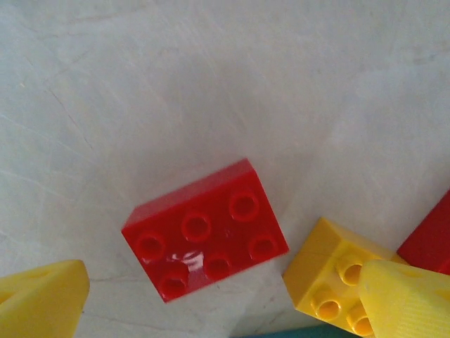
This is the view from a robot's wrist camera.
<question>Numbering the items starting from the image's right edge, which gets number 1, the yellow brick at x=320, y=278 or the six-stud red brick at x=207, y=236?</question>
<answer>the yellow brick</answer>
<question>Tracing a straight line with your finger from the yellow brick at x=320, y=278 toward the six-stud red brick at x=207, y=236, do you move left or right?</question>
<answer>left</answer>
